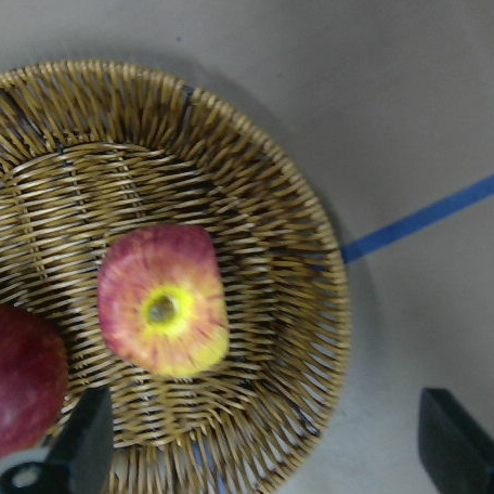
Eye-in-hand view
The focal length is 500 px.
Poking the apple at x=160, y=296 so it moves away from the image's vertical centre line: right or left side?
right
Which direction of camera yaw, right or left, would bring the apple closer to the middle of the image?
left
